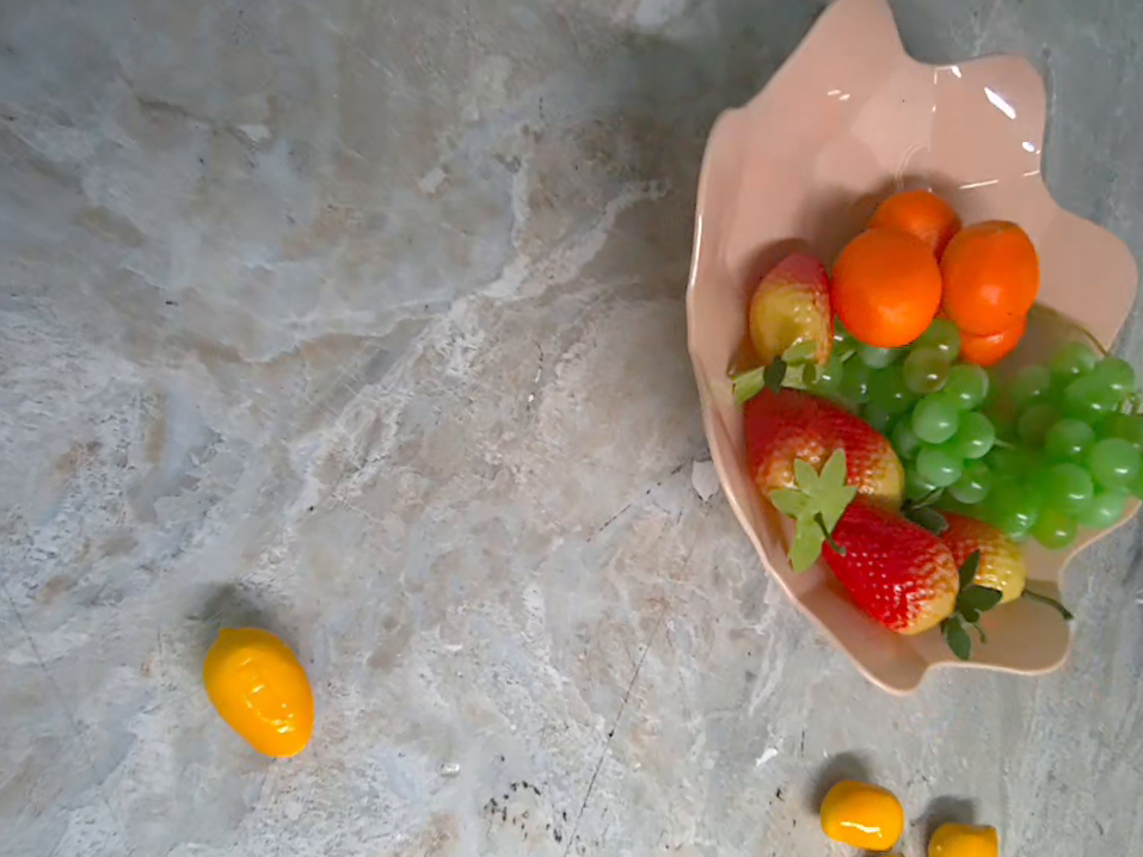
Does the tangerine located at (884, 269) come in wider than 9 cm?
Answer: no
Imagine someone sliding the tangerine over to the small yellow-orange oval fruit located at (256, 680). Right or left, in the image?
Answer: left
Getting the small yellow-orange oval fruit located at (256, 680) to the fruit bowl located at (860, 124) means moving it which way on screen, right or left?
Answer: right
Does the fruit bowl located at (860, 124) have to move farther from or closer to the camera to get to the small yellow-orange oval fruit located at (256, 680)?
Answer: closer
